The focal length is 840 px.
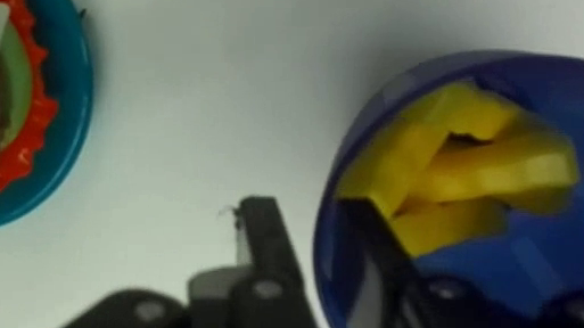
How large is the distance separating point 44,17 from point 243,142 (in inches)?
2.66

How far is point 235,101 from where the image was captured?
0.243 metres

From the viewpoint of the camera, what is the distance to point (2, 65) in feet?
0.673

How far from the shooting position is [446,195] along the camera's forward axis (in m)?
0.202

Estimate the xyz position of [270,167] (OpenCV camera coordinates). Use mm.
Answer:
(-7, 1, 248)

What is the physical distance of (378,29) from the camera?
0.775 ft

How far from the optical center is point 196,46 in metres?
0.238

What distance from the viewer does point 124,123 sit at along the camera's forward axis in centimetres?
24.5

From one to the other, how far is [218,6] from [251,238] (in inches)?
4.10

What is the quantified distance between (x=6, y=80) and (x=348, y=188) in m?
0.091

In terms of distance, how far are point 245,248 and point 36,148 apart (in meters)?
0.102

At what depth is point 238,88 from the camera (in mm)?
241

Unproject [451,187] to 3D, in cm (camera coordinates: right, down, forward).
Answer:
(3.6, 0.5, 20.1)

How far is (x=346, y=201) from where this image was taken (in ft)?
0.566

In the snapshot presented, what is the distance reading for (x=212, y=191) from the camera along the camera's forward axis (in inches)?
9.88

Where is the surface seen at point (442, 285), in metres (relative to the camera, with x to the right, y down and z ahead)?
(0.023, 0.019, 0.137)
